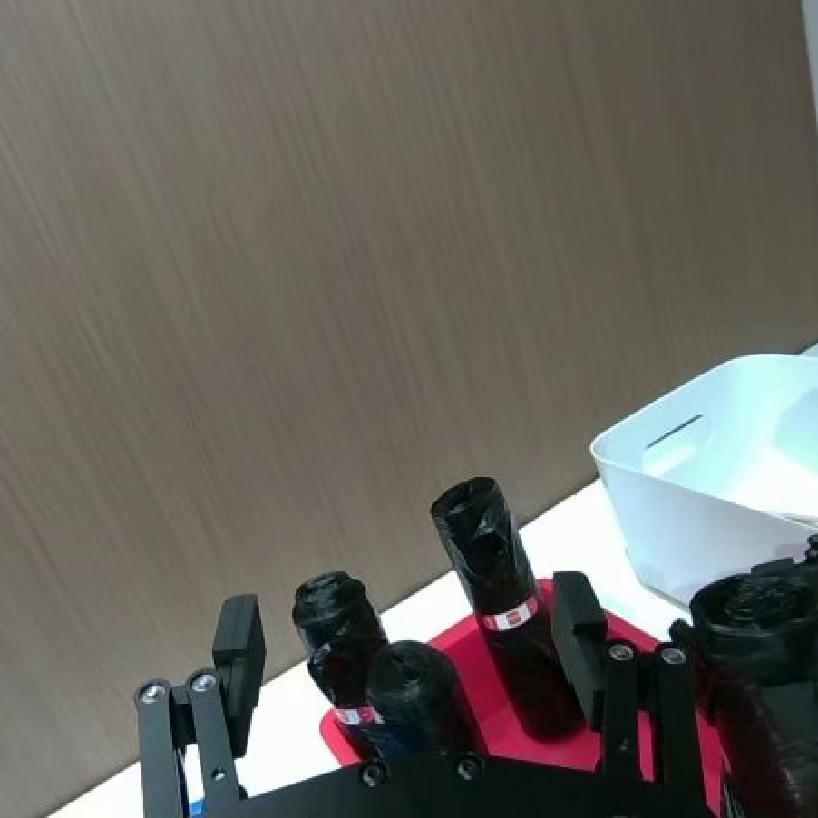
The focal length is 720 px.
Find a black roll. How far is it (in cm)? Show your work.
Position in the image: (472, 514)
Edge pixels: (458, 484), (563, 735)
Size in pixels = sqrt((563 - 458)^2 + (735 - 484)^2) = 272 px
Physical size: about 16.3 cm
Depth = focal length * physical size / size in pixels = 720 * 16.3 / 272 = 43.1 cm
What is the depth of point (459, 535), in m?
0.402
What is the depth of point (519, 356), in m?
0.652
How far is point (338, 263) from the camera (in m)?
0.564
